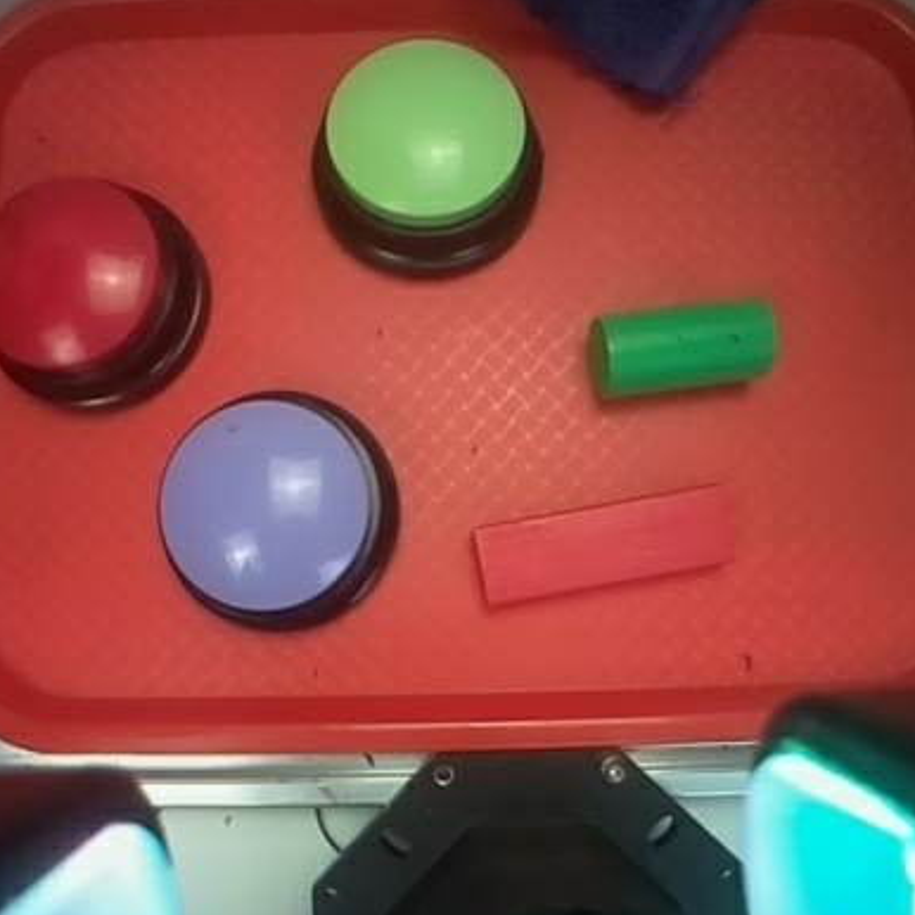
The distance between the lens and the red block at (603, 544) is 0.277 m.
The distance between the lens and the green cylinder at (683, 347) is 0.265 m.
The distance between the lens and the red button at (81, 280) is 0.259 m.
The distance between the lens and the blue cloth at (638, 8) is 0.285 m.
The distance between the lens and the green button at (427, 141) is 0.263 m.
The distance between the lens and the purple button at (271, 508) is 0.252 m.
